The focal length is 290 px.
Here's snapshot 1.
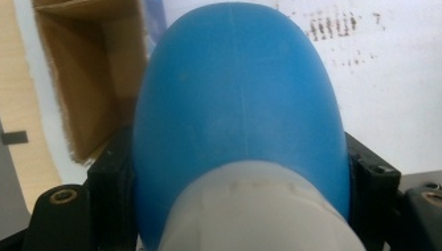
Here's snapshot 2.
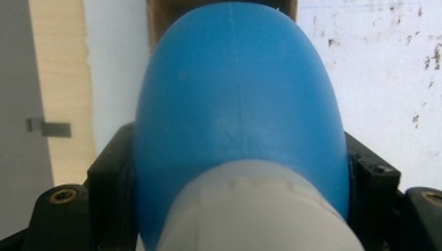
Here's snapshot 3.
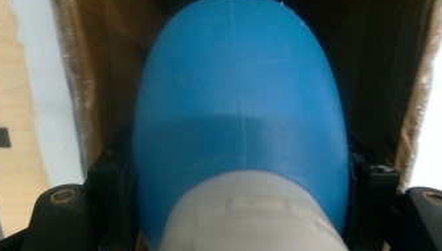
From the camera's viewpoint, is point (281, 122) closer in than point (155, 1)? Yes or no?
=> yes
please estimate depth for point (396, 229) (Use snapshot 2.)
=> 7.6 cm
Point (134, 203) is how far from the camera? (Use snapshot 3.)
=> 7.6 cm
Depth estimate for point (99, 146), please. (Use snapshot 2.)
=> 39.1 cm
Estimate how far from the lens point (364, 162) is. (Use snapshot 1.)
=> 8.3 cm
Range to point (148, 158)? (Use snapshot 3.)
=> 7.4 cm
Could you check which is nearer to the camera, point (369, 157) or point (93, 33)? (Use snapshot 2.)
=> point (369, 157)
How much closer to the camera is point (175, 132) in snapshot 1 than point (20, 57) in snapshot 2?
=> 89.2 cm
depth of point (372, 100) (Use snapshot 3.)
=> 9.3 cm
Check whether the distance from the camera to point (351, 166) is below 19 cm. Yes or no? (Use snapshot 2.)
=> yes
